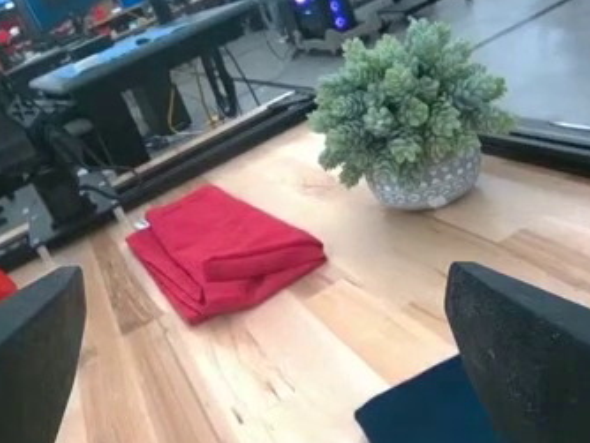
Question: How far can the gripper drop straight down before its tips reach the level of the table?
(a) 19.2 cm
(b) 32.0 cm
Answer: a

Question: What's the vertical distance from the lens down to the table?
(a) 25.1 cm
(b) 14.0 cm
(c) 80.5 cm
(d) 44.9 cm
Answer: a

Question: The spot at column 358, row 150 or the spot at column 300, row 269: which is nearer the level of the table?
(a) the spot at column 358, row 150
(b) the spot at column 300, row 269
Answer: b

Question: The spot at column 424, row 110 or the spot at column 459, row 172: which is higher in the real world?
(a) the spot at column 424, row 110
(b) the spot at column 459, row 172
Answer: a

